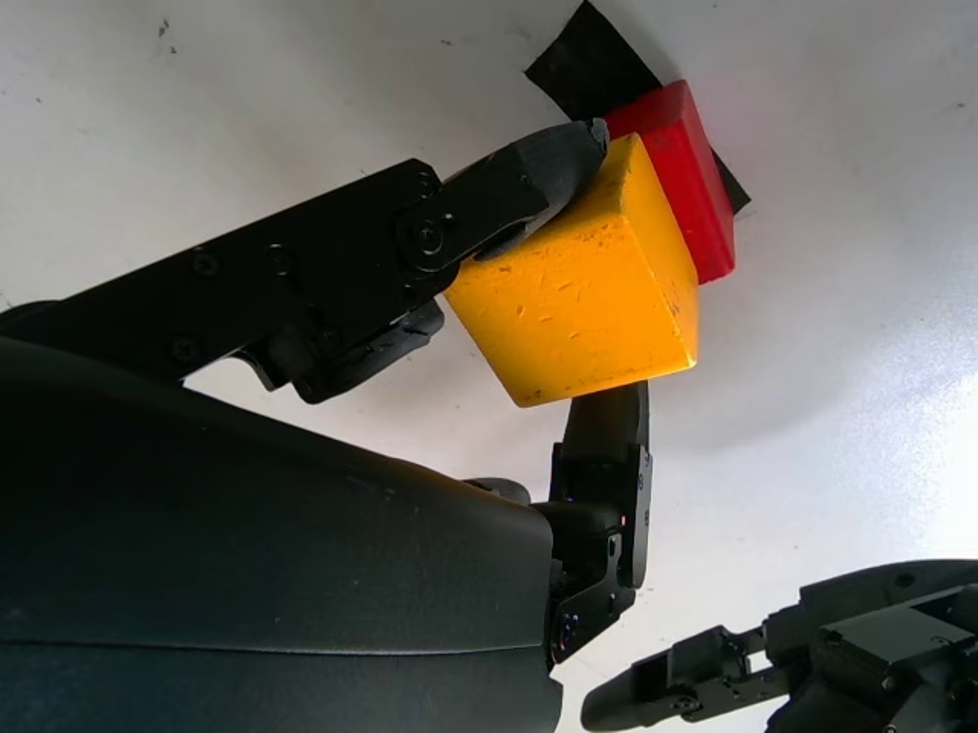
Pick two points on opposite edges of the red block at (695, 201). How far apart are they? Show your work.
Physical size ≈ 6.1 cm
Endpoints: (642, 96), (730, 271)
Size in the image = √((730 - 642)² + (271 - 96)²) = 196 px
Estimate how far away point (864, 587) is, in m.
0.21
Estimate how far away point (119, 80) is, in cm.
24.0
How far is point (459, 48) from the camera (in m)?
0.20
